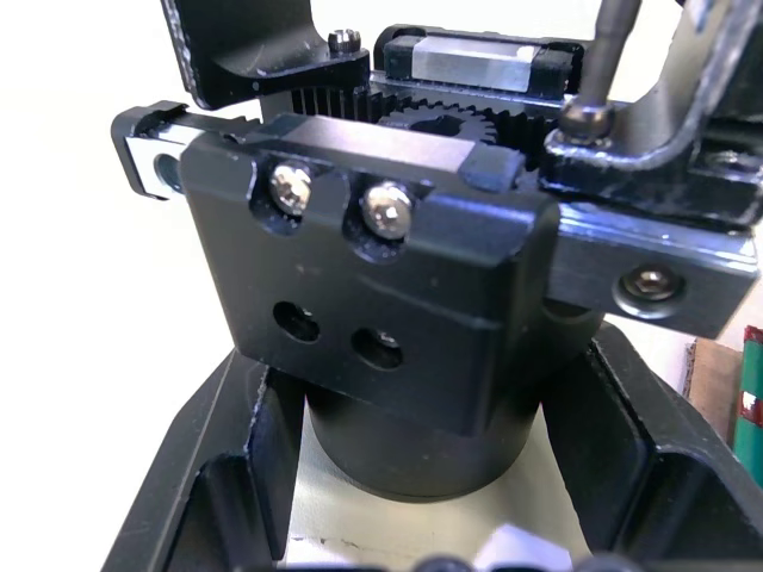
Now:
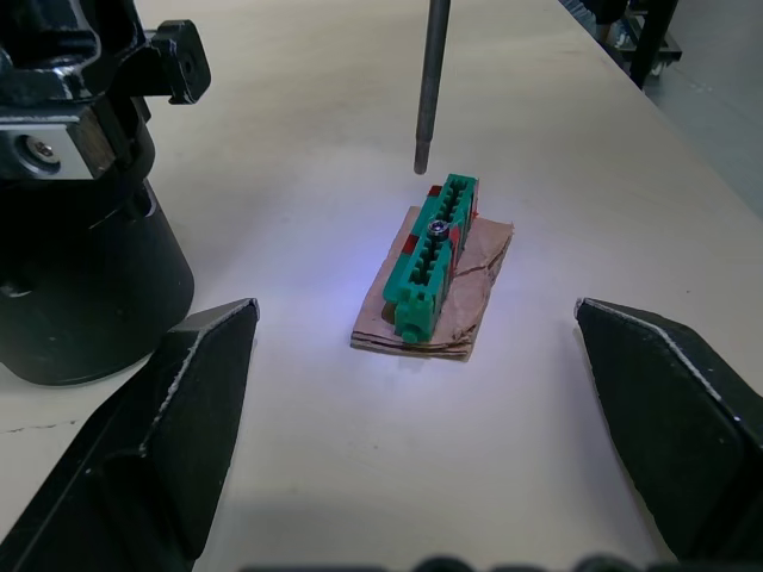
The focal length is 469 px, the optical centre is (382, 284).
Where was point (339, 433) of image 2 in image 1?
out of view
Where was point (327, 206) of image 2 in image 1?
hidden
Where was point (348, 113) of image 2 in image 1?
hidden
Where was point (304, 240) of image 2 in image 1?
hidden
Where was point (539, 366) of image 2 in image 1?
out of view
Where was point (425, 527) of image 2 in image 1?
out of view
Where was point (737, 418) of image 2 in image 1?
on the gripper
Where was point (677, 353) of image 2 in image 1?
on the gripper
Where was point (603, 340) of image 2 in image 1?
on the gripper
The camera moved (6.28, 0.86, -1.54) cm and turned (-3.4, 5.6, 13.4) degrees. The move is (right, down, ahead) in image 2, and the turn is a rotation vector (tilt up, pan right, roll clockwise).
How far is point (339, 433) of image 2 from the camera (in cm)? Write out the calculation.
Match in image 1: out of view, so can't triangulate
Depth ≈ 9.7 cm
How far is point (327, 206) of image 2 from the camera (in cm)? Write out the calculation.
Match in image 1: hidden, so can't triangulate
Depth ≈ 14.6 cm
